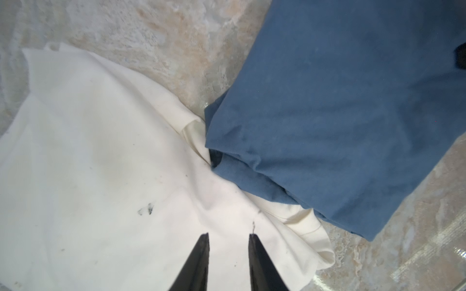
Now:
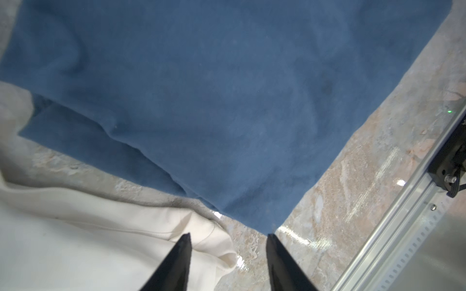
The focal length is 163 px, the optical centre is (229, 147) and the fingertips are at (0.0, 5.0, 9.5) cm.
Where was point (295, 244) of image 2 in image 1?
[378, 267]
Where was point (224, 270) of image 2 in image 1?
[324, 264]
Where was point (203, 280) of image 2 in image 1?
[309, 266]
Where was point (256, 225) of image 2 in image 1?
[361, 230]
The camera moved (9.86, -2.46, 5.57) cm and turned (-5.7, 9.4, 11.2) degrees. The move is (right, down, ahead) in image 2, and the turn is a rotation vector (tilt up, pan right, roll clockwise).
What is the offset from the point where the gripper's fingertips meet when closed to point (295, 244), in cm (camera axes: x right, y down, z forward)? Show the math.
Match in image 1: (378, 267)
Lens distortion: small
Without the rotation = (378, 267) rotated by (5.7, -9.4, -11.2) degrees = (344, 208)
Shift in x = 344 - 295 = 49 px
Pixels from centre = 344 - 229 = 115 px
Depth = (focal length * move right - pixels from centre * move ahead) / shift = (163 * 9.86 - 115 * 5.57) / 49 = (1607.18 - 640.55) / 49 = 966.63 / 49 = 19.7 cm
Right of the camera ~ 8.0 cm
Down from the camera ~ 10.9 cm
From the fingertips = (right, down, depth) - fingertips = (8.0, 10.9, 19.7) - (0.0, 5.0, 9.5) = (8.0, 5.9, 10.2) cm
Between the fingers? no
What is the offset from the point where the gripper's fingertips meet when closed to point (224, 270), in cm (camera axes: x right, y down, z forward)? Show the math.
Match in image 1: (324, 264)
Lens distortion: small
Without the rotation = (324, 264) rotated by (5.7, -9.4, -11.2) degrees = (303, 218)
Shift in x = 303 - 224 = 79 px
Pixels from centre = 303 - 229 = 74 px
Depth = (focal length * move right - pixels from centre * move ahead) / shift = (163 * 9.86 - 74 * 5.57) / 79 = (1607.18 - 412.18) / 79 = 1195 / 79 = 15.1 cm
Right of the camera ~ -0.5 cm
Down from the camera ~ 10.7 cm
From the fingertips = (right, down, depth) - fingertips = (-0.5, 10.7, 15.1) - (0.0, 5.0, 9.5) = (-0.5, 5.7, 5.6) cm
Between the fingers? no
